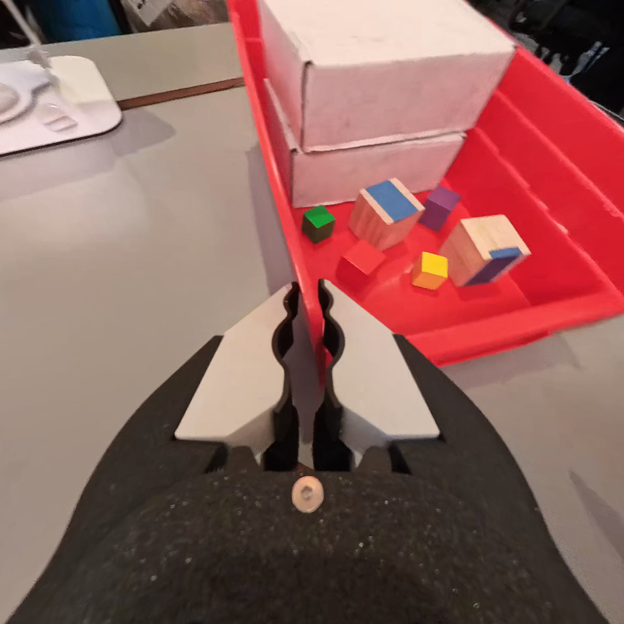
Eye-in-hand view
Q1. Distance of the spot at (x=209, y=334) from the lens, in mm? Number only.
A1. 188

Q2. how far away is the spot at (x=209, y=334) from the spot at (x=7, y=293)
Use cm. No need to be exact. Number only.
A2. 15

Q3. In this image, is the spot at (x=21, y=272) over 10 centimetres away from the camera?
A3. Yes.

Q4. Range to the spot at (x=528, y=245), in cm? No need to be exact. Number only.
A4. 21

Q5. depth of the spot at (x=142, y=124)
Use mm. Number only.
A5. 285

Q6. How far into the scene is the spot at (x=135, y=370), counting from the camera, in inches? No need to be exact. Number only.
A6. 7

